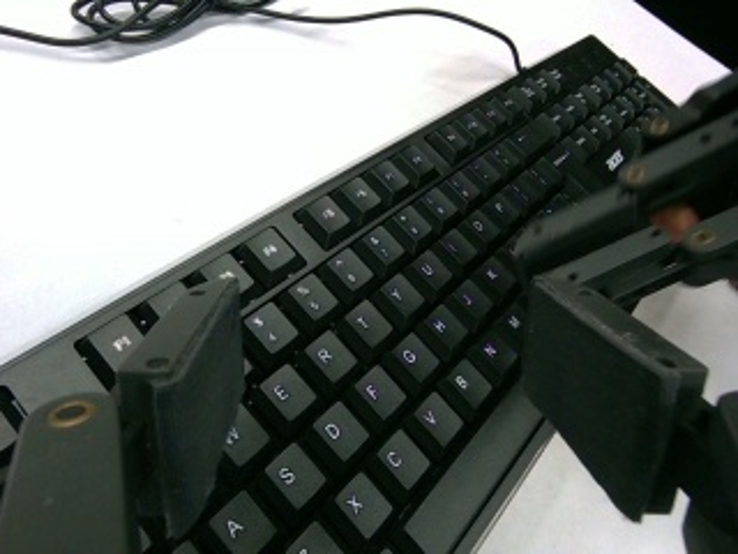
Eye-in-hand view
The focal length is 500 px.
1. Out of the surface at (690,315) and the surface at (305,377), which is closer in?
The surface at (305,377).
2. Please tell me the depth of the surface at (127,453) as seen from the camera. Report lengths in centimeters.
6.1 centimeters.
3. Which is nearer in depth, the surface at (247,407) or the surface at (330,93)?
The surface at (247,407).
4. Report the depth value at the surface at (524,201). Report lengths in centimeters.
23.6 centimeters.
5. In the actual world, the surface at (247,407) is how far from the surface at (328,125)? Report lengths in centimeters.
15.4 centimeters.
